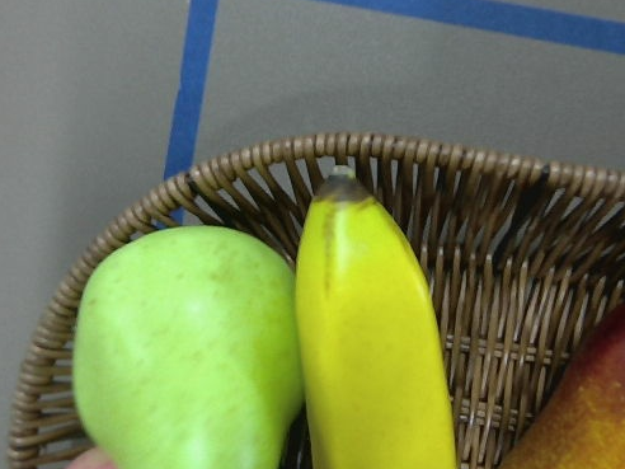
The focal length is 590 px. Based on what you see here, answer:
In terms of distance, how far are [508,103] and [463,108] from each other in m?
0.016

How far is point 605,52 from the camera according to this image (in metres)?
0.193

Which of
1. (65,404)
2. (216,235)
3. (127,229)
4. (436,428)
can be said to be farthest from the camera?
(65,404)

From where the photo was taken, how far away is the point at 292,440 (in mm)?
205

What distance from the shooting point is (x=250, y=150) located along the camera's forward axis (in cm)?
17.9

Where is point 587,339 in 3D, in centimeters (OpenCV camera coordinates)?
(8.6, 3.3, 18.0)

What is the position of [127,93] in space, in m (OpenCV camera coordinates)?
(-0.069, -0.052, 0.220)

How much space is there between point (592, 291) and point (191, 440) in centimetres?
13.7

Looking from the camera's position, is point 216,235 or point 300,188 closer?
point 216,235

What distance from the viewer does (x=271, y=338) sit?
156 mm

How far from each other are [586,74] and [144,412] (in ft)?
0.570

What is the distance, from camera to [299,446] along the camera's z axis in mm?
204

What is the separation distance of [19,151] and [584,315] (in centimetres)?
21.6

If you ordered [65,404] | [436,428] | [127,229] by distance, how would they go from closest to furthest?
[436,428]
[127,229]
[65,404]

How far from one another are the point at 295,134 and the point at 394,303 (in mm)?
97

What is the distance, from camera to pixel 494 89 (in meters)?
0.200

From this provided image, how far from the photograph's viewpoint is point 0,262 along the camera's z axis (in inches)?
9.36

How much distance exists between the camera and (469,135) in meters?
0.203

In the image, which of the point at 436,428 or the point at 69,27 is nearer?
the point at 436,428

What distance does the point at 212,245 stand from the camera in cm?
16.3

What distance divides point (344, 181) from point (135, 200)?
0.110 m

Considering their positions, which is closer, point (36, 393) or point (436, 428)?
point (436, 428)

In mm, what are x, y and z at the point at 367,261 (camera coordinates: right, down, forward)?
(13, 6, 135)
